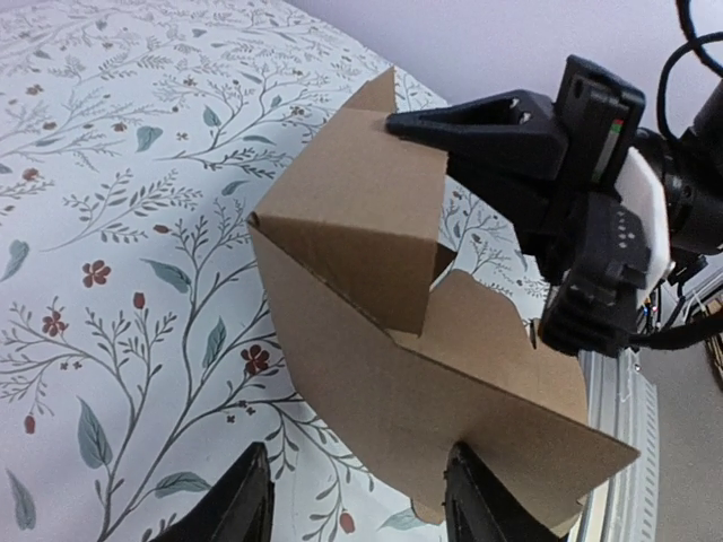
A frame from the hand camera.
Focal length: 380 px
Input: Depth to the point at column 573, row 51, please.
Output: It's roughly 46 cm from the lens.
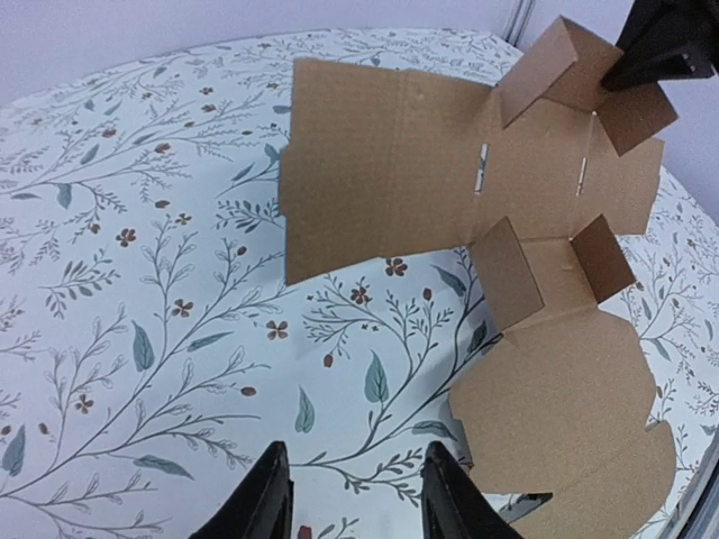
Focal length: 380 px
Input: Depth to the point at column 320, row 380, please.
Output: It's roughly 21 cm from the lens.
